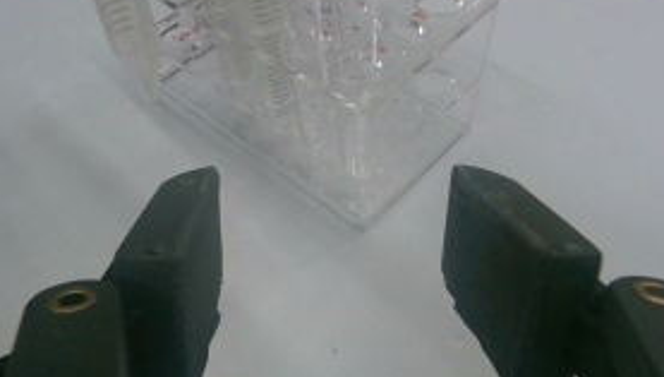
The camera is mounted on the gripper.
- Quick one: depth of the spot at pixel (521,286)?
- 8.1 centimetres
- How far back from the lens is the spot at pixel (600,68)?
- 28.2 centimetres
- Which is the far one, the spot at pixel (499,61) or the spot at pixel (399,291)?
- The spot at pixel (499,61)
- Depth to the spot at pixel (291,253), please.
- 22.1 centimetres
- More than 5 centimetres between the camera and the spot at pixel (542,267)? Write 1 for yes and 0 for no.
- 1
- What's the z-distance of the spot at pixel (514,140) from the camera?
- 25.4 centimetres
